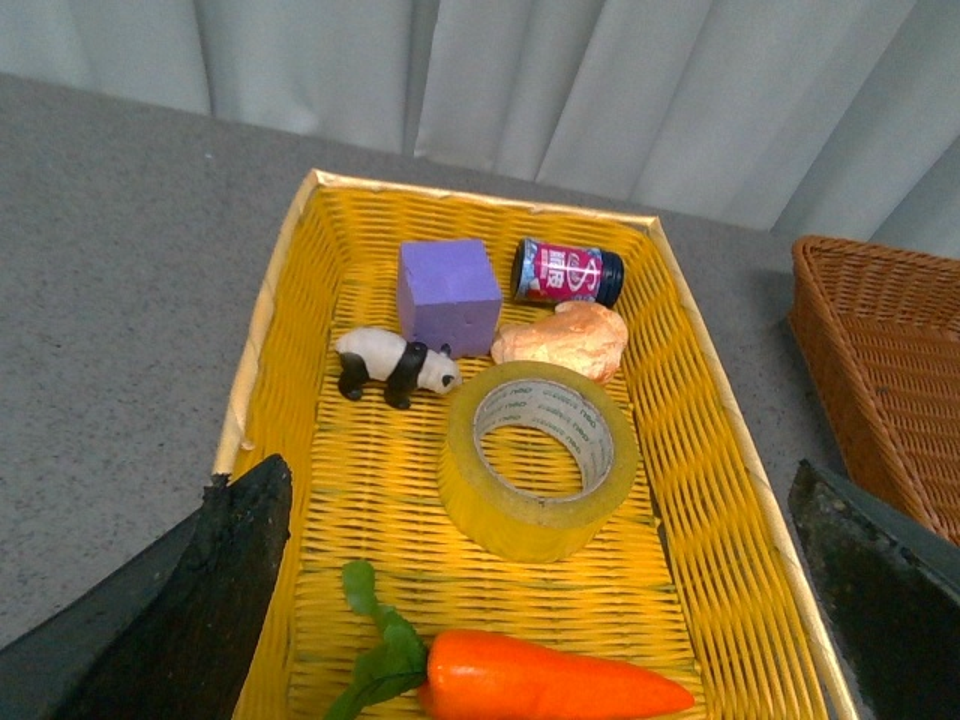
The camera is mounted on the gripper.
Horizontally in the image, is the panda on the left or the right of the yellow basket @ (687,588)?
left
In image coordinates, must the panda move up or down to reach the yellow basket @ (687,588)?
down
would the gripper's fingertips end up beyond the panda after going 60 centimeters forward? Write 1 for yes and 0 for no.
1
